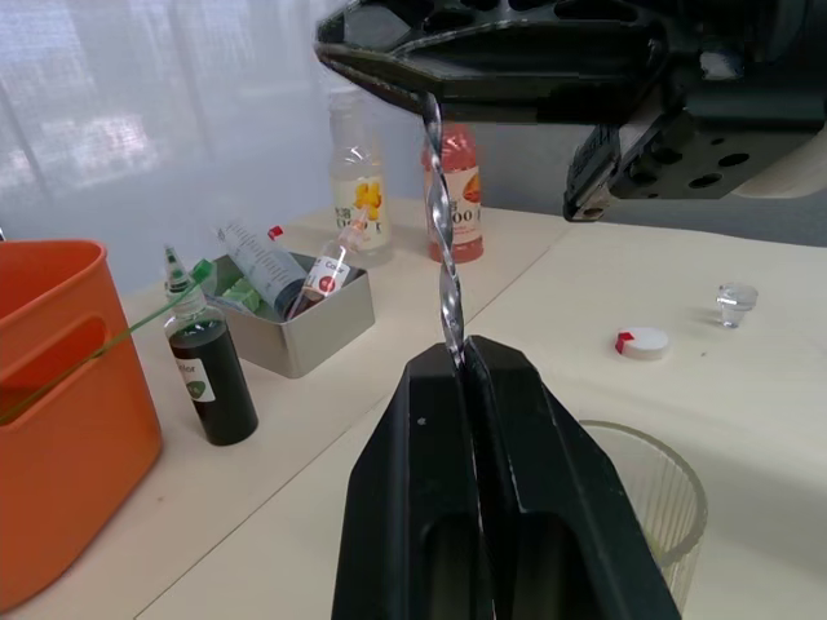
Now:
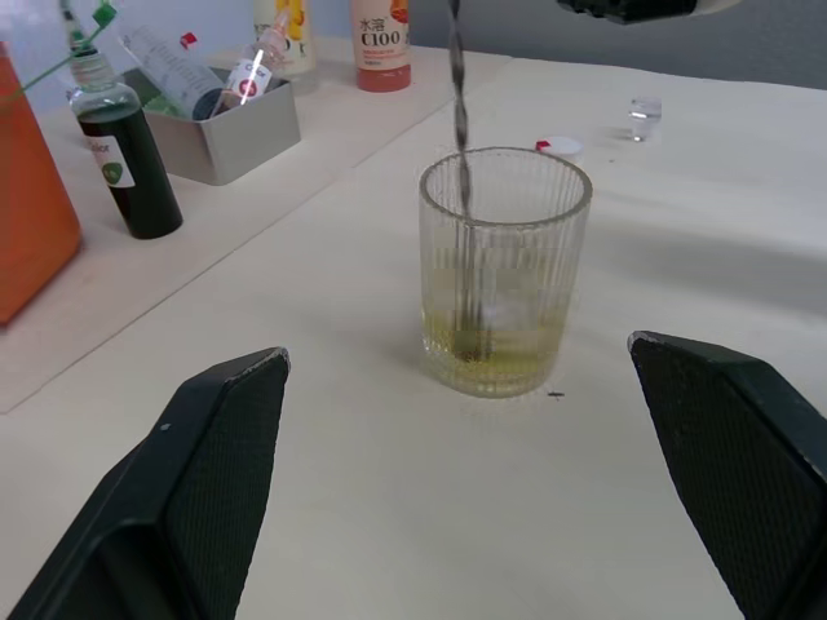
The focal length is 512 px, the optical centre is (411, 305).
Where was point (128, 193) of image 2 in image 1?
[208, 405]
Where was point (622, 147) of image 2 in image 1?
[712, 335]
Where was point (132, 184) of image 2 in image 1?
[212, 398]
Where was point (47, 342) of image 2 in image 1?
[116, 582]
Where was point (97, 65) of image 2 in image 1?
[192, 297]
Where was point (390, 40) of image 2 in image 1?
[463, 218]
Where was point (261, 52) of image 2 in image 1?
[342, 251]
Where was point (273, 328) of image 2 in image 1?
hidden
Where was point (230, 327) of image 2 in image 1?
[299, 576]
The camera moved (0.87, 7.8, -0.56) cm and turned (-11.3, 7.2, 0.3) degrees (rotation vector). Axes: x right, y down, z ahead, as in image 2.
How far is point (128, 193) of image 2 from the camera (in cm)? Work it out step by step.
Match in image 1: (208, 405)
Lens distortion: small
Corrected for the turn = (208, 405) rotated by (11.3, -7.2, -0.3) degrees = (134, 307)
Parallax in y = 307 - 193 = 114 px
Pixels from centre = 307 - 305 = 2 px
Depth = (focal length * move down - pixels from centre * move ahead) / parallax = (512 * 7.8 - 2 * (-0.56)) / 114 = (3993.6 - (-1.12)) / 114 = 3994.72 / 114 = 35.0 cm
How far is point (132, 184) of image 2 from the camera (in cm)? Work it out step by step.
Match in image 1: (212, 398)
Lens distortion: small
Corrected for the turn = (212, 398) rotated by (11.3, -7.2, -0.3) degrees = (138, 300)
Parallax in y = 300 - 184 = 116 px
Pixels from centre = 300 - 305 = -5 px
Depth = (focal length * move down - pixels from centre * move ahead) / parallax = (512 * 7.8 - (-5) * (-0.56)) / 116 = (3993.6 - 2.8) / 116 = 3990.8 / 116 = 34.4 cm
